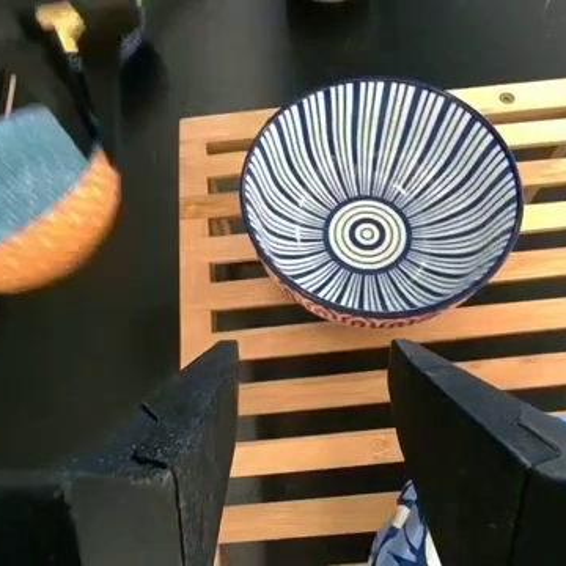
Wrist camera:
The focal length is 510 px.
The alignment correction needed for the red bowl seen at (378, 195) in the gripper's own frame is 39 mm right and 6 mm up.
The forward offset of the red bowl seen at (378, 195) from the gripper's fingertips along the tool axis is 162 mm.
